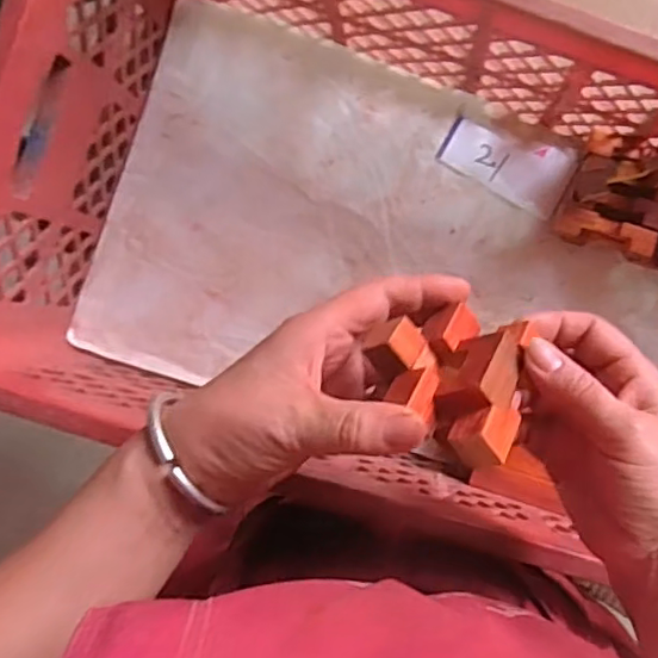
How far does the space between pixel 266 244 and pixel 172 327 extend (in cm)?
10.0

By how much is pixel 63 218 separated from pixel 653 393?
0.424 m

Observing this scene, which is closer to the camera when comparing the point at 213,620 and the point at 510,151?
the point at 213,620

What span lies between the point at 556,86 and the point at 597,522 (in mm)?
311

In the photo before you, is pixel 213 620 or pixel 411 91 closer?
pixel 213 620

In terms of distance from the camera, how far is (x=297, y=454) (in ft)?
1.080

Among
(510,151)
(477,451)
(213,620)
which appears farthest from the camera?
(510,151)

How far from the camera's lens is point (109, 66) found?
54.1 centimetres

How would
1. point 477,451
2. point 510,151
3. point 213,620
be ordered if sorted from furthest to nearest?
point 510,151 > point 477,451 > point 213,620

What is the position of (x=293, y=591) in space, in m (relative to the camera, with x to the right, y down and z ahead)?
(-0.011, 0.100, 0.274)

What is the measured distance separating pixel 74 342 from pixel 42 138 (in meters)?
0.171

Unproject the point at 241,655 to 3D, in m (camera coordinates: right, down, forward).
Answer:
(-0.026, 0.106, 0.239)

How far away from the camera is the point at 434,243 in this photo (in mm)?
574

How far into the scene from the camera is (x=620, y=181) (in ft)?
1.680

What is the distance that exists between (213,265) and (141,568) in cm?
29.5

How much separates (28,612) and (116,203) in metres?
0.353

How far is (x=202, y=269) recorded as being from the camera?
600 millimetres

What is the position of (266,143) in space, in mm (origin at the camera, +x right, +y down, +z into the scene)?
(-44, -148, 594)

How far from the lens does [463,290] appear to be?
14.62 inches

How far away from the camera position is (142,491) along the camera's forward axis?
34.9 cm

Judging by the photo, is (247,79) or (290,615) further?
(247,79)

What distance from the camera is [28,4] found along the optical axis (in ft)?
1.451

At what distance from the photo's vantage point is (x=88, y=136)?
21.52 inches
